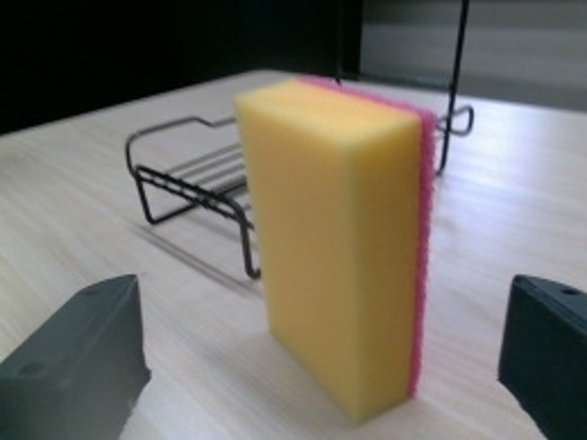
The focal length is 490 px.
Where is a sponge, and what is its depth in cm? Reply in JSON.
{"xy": [336, 144], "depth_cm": 12.8}
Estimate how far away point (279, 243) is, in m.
0.183
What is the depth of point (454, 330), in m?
0.223
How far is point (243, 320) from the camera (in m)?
0.240
